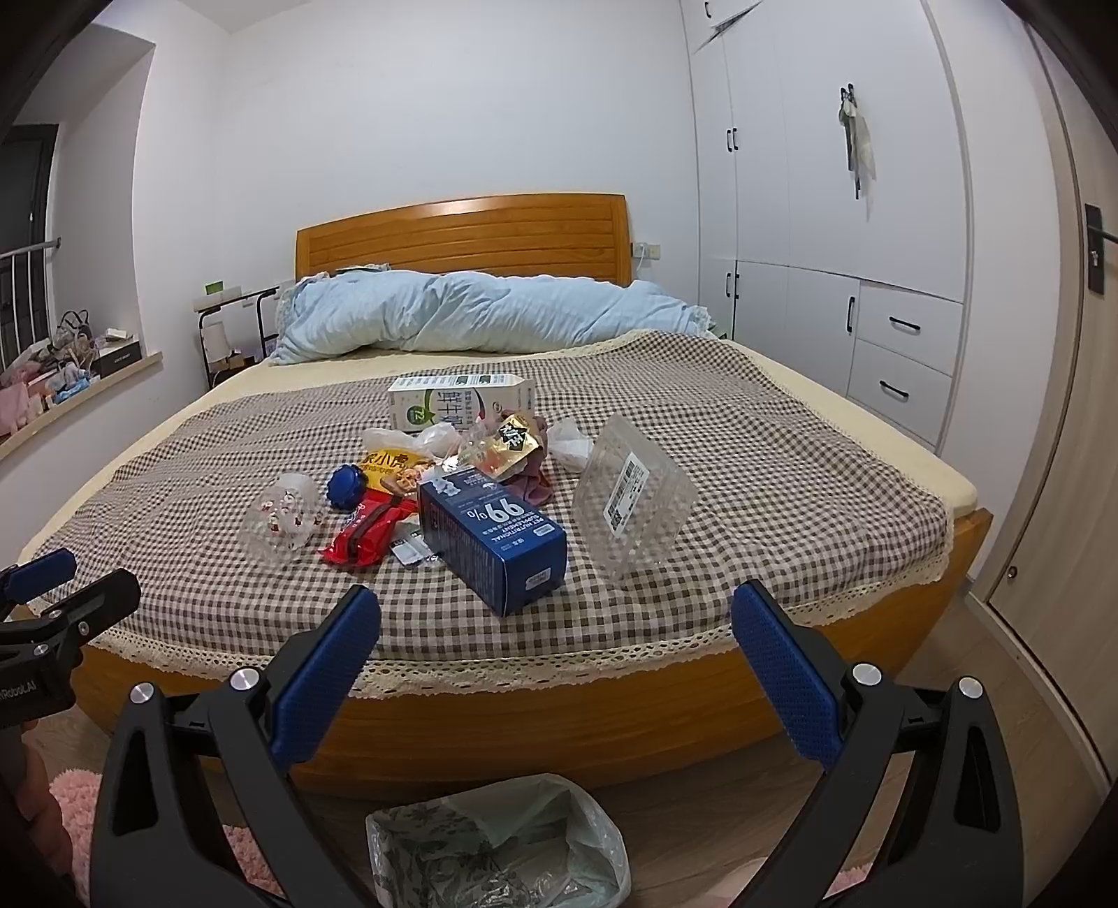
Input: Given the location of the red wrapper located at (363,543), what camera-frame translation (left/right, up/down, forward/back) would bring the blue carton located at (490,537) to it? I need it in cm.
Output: left by 13.3, down by 1.9, forward by 4.8
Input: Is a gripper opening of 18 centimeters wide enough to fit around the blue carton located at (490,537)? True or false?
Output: true
